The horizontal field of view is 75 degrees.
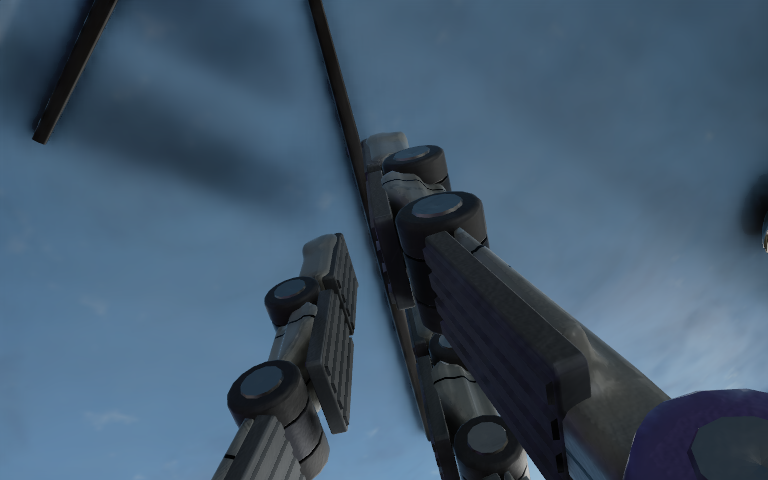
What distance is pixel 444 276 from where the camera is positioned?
2.73 inches

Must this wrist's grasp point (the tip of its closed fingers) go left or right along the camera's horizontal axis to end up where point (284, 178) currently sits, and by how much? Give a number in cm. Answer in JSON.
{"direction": "left", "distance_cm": 3.3}

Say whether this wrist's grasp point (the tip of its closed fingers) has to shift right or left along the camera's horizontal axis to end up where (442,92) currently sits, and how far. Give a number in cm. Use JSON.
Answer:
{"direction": "right", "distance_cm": 2.6}

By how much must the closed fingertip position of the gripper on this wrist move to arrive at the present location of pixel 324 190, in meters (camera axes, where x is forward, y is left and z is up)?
(0.046, 0.019, 0.031)

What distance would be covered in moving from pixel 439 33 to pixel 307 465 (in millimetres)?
145

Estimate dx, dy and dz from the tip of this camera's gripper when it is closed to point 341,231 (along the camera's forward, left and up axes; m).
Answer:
(0.058, 0.014, 0.016)

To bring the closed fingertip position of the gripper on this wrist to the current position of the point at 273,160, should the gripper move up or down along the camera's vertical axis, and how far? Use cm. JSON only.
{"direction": "up", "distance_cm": 4.1}

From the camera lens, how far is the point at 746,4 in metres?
0.208

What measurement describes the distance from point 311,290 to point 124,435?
6.14 inches

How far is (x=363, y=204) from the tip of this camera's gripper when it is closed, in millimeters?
56

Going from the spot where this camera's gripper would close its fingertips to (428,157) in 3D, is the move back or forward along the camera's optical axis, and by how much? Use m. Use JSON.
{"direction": "back", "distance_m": 0.035}

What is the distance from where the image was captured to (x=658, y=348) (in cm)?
31.4

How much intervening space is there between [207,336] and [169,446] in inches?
2.62

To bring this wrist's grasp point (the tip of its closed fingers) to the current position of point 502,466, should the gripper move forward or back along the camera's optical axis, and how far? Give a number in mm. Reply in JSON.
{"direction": "back", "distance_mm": 47}

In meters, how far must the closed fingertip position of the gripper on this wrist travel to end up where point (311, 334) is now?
0.039

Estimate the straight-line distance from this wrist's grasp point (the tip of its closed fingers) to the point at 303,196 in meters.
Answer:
0.060

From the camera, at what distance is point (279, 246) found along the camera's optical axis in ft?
0.653

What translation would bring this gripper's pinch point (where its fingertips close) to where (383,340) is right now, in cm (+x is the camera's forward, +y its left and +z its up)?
(9.5, -0.3, -3.6)

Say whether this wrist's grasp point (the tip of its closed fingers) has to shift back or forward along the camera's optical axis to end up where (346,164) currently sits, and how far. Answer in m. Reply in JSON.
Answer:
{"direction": "forward", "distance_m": 0.044}

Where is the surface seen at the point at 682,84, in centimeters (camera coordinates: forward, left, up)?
(21.8, -13.0, 6.8)
